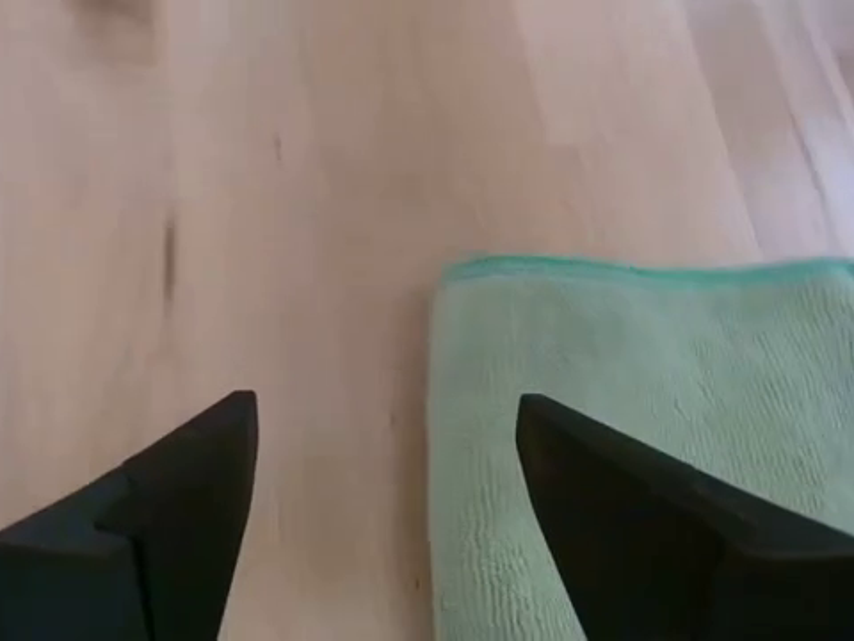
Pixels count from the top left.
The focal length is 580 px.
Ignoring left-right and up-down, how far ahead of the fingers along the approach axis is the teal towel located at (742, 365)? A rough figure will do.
4 inches.

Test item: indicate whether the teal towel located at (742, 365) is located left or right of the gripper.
Right.

